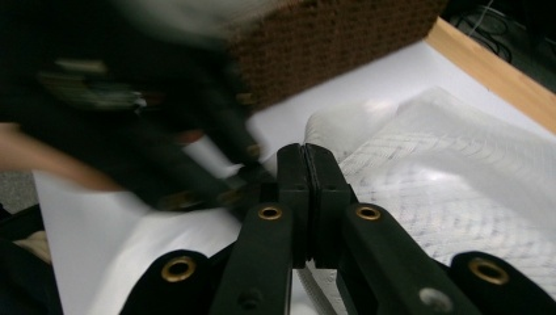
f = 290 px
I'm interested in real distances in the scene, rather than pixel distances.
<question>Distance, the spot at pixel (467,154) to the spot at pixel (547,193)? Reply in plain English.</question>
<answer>Around 7.8 centimeters, point to point.</answer>
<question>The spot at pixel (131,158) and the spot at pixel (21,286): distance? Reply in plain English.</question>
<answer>I get 29.2 centimeters.</answer>
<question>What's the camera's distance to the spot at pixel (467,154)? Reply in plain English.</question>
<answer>The spot at pixel (467,154) sits about 29.3 centimeters away.</answer>
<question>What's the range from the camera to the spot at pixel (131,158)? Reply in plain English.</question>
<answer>Looks like 7.9 centimeters.</answer>
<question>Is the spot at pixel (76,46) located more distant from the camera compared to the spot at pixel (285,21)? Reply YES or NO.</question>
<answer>NO</answer>
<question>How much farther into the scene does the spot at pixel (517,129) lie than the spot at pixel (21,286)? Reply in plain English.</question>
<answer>About 5.5 centimeters further away.</answer>
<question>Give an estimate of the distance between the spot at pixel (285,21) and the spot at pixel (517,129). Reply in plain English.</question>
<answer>I'd say 28.4 centimeters.</answer>
